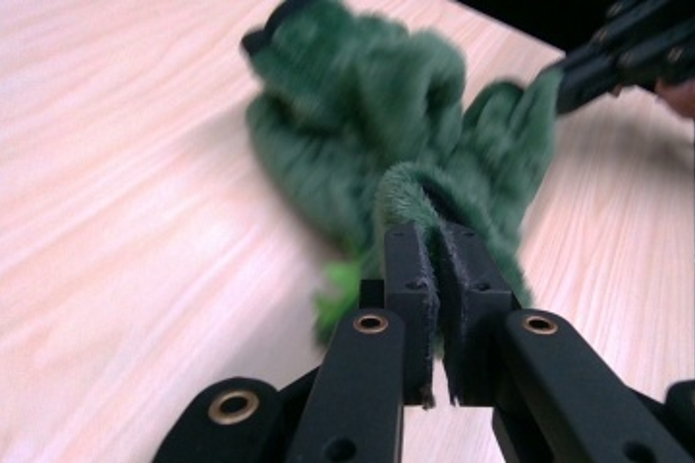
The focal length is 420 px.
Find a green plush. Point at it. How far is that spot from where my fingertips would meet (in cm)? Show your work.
Where the fingertips would meet: pixel (427, 259), depth ≈ 11.4 cm
Green plush: pixel (379, 159), depth ≈ 20.5 cm
Ahead = object depth − fingertip depth = 20.5 − 11.4 = 9.1 cm
Right of the fingertips ≈ -1.6 cm
Down from the fingertips ≈ -4.3 cm
Straight-line distance = √(ahead² + right² + down²) = √(9.1² + (-1.6)² + (-4.3)²) = 10.2 cm
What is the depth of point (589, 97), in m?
0.25
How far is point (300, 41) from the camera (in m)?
0.21
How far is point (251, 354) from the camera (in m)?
0.17
